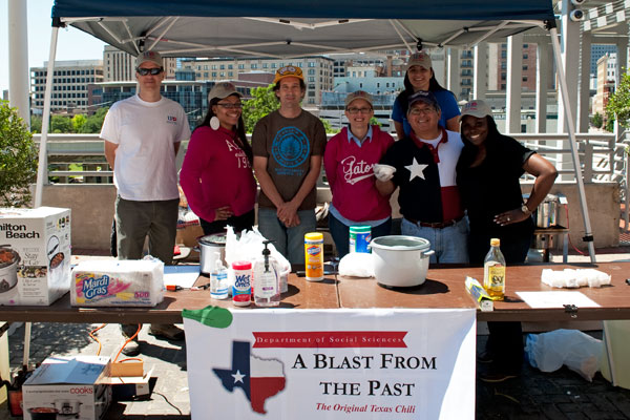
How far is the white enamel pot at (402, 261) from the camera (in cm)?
286.7
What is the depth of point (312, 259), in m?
3.066
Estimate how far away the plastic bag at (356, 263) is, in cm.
313.7
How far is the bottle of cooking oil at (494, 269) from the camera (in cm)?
276.4
